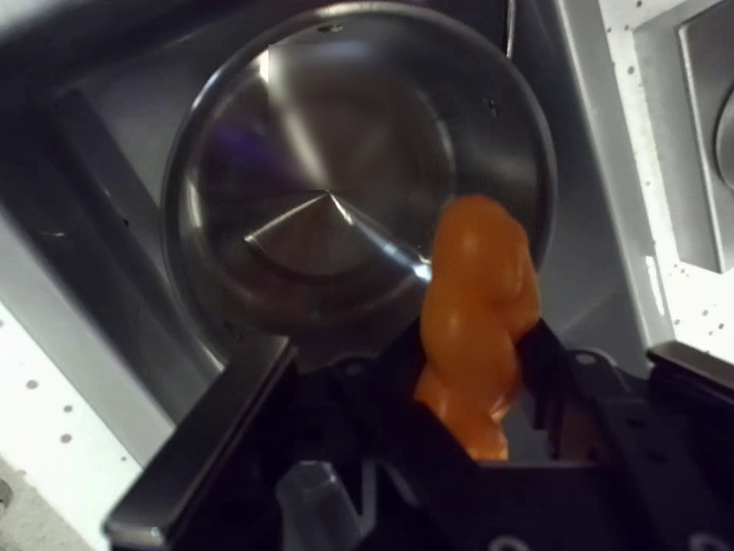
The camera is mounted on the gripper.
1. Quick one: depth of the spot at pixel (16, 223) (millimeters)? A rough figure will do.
about 139 mm
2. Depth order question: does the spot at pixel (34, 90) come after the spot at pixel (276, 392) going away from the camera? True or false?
true
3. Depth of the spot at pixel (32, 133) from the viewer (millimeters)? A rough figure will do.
about 171 mm
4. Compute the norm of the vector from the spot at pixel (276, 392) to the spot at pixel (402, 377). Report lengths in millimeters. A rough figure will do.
about 28 mm
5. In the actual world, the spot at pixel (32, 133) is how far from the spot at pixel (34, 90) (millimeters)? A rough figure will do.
about 13 mm
